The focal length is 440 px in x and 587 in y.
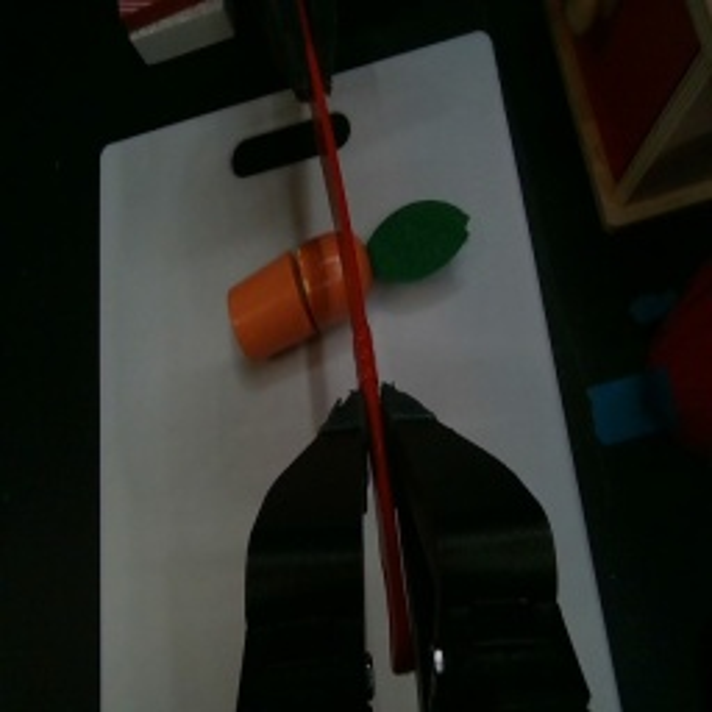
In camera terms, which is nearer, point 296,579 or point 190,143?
point 296,579

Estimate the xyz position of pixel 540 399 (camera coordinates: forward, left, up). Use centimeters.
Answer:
(23.6, -10.1, -1.7)

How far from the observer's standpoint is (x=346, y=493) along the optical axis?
0.084 meters

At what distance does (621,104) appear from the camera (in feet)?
0.684

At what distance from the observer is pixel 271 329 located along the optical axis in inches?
9.25

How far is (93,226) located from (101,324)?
0.058 m

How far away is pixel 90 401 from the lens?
0.277 m

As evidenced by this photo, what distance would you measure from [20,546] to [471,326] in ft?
0.950

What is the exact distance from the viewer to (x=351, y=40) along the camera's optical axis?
300mm

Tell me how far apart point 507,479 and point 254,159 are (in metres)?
0.258

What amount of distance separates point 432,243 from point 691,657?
7.63 inches

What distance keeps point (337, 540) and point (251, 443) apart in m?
0.192

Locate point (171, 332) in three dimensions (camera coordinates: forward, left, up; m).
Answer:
(0.277, 0.117, 0.011)

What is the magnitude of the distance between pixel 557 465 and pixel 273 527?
0.639 ft

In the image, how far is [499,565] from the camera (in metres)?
0.070

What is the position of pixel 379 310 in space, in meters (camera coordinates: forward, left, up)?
(0.259, -0.015, 0.021)

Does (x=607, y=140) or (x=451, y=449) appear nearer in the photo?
(x=451, y=449)

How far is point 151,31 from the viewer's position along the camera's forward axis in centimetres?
30.0

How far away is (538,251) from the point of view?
254mm

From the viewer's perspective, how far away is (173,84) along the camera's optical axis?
31.7cm

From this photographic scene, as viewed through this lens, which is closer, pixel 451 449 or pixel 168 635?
pixel 451 449

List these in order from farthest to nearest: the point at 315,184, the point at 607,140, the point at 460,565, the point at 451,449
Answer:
the point at 315,184 → the point at 607,140 → the point at 451,449 → the point at 460,565

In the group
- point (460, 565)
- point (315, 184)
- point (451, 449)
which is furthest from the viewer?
point (315, 184)
